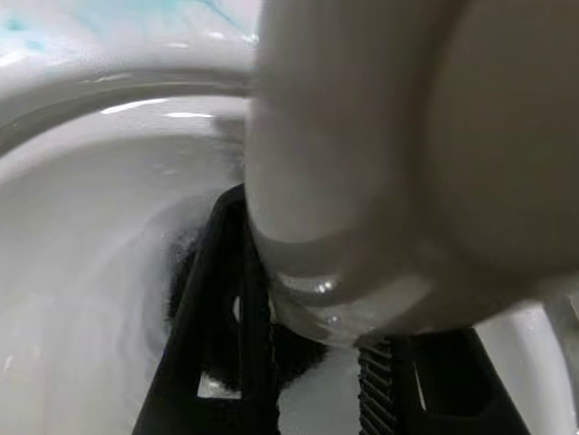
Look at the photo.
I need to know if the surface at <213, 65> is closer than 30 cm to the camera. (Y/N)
Y
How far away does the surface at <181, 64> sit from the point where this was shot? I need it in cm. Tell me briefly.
Its depth is about 17.7 cm.
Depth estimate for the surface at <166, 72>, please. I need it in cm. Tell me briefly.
It's roughly 18.3 cm from the lens.
